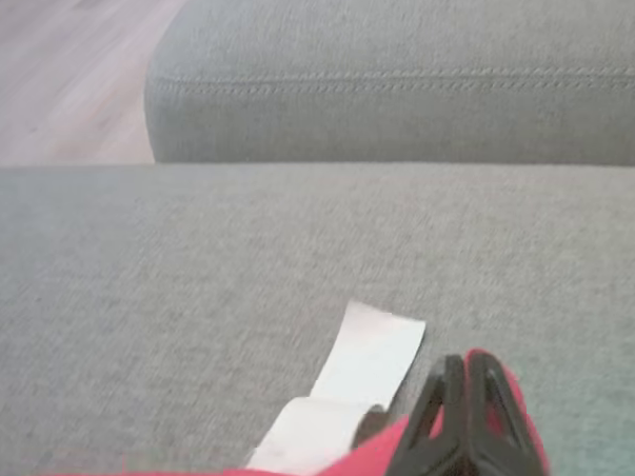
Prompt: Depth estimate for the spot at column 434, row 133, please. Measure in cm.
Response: 34.8 centimeters or so.

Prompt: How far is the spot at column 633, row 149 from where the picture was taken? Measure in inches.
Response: Maybe 11.6 inches.

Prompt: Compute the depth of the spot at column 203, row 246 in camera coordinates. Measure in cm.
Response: Looks like 21.9 centimeters.

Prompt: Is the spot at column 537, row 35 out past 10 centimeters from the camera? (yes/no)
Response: Yes

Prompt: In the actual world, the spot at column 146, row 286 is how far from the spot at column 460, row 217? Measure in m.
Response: Approximately 0.116 meters.

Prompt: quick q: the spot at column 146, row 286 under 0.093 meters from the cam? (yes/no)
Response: No

